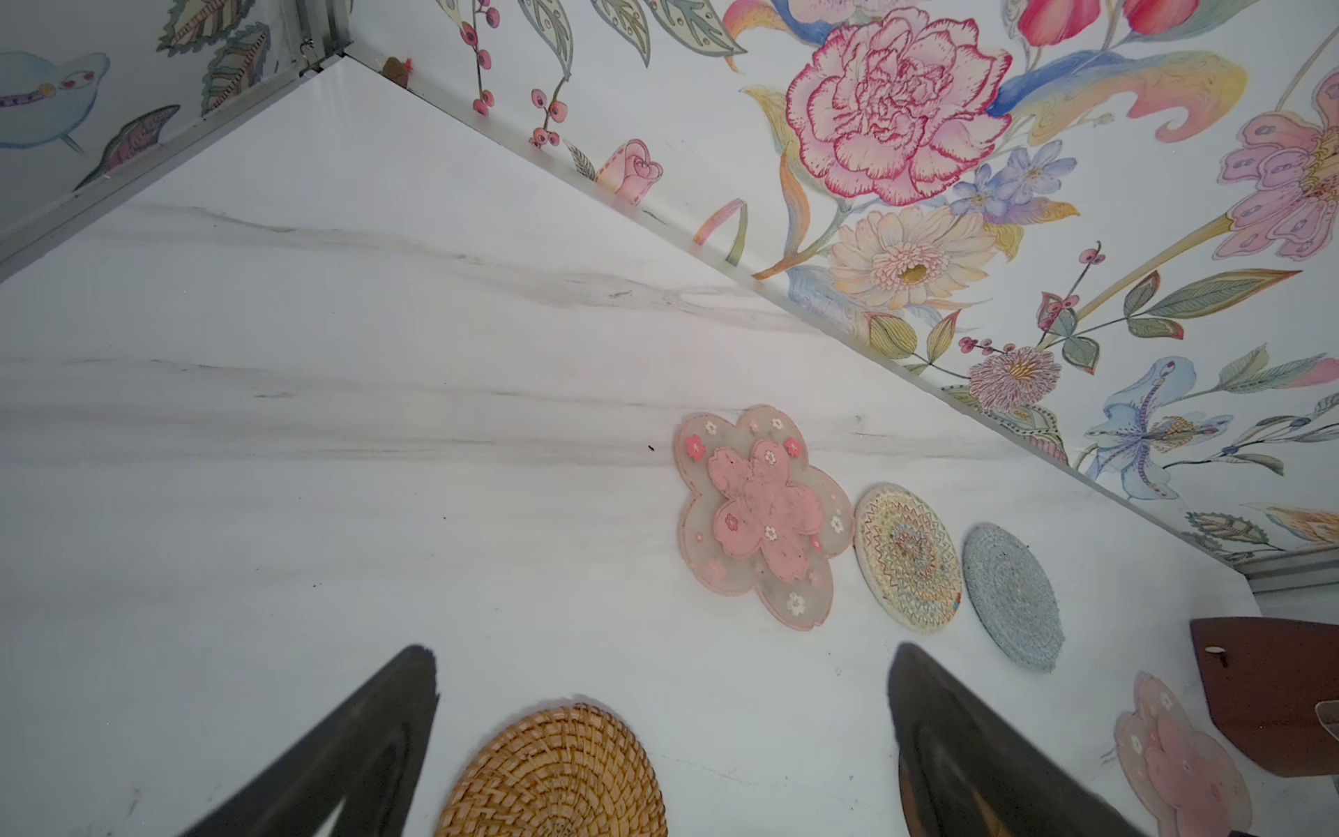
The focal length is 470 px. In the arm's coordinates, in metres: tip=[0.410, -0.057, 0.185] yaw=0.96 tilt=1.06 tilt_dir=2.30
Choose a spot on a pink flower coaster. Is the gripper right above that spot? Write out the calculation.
Pink flower coaster: at (764, 527)
Going straight down, the gripper lands at: (522, 699)
Error right in the image: about 0.152 m
Error up in the image: about 0.098 m
Image right, in the arm's axes = (cos(yaw), sin(yaw)) = (cos(0.96), sin(0.96)) = (0.574, 0.819)
Image up, in the arm's axes = (-sin(yaw), cos(yaw)) = (-0.819, 0.574)
Move = error right * image right + error up * image up = 0.152 * (0.574, 0.819) + 0.098 * (-0.819, 0.574) = (0.007, 0.181) m
Target = tip + move = (0.410, -0.057) + (0.007, 0.181) = (0.417, 0.124) m
Distance to move = sqrt(0.007^2 + 0.181^2) = 0.181 m
Lined up (within 0.02 m)? 0.181 >= 0.02, so no
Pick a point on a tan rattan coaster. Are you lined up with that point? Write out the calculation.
Tan rattan coaster: at (560, 777)
Going straight down, the gripper lands at: (522, 699)
Error right in the image: about 0.021 m
Error up in the image: about -0.030 m
Image right, in the arm's axes = (cos(yaw), sin(yaw)) = (cos(0.96), sin(0.96)) = (0.574, 0.819)
Image up, in the arm's axes = (-sin(yaw), cos(yaw)) = (-0.819, 0.574)
Move = error right * image right + error up * image up = 0.021 * (0.574, 0.819) + (-0.030) * (-0.819, 0.574) = (0.037, 0.000) m
Target = tip + move = (0.410, -0.057) + (0.037, 0.000) = (0.447, -0.057) m
Distance to move = sqrt(0.037^2 + 0.000^2) = 0.037 m
Lined up (within 0.02 m)? 0.037 >= 0.02, so no
